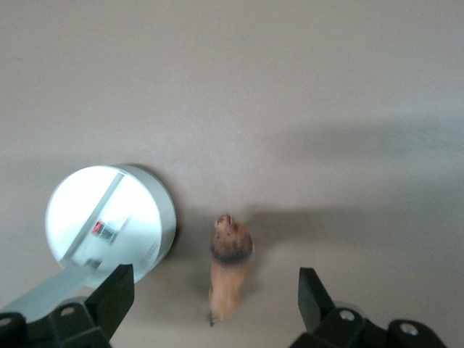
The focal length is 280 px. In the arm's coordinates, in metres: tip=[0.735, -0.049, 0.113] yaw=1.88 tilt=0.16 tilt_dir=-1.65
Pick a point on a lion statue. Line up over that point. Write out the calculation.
Lion statue: pixel (230, 272)
Where the gripper would land: (229, 260)
Gap right in the picture ≈ -0.001 m
Gap up in the picture ≈ -0.012 m
Picture right, in the arm's axes = (cos(yaw), sin(yaw)) = (cos(1.88), sin(1.88)) = (-0.304, 0.953)
Picture up, in the arm's axes = (-sin(yaw), cos(yaw)) = (-0.953, -0.304)
Move = gap right × picture right + gap up × picture up = -0.001 × (-0.304, 0.953) + (-0.012) × (-0.953, -0.304) = (0.012, 0.003) m
Goal = tip + move = (0.735, -0.049) + (0.012, 0.003) = (0.747, -0.046) m
Length of the move = √(0.012² + 0.003²) = 0.012 m
Lined up to begin with (within 0.02 m)? 0.012 < 0.02, so yes
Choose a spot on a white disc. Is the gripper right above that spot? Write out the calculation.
White disc: pixel (109, 218)
Where the gripper would land: (229, 260)
Gap right in the picture ≈ -0.123 m
Gap up in the picture ≈ 0.022 m
Picture right, in the arm's axes = (cos(yaw), sin(yaw)) = (cos(1.88), sin(1.88)) = (-0.304, 0.953)
Picture up, in the arm's axes = (-sin(yaw), cos(yaw)) = (-0.953, -0.304)
Move = gap right × picture right + gap up × picture up = -0.123 × (-0.304, 0.953) + 0.022 × (-0.953, -0.304) = (0.016, -0.124) m
Goal = tip + move = (0.735, -0.049) + (0.016, -0.124) = (0.751, -0.173) m
Length of the move = √(0.016² + (-0.124)²) = 0.125 m
Lined up (within 0.02 m)? 0.125 ≥ 0.02, so no
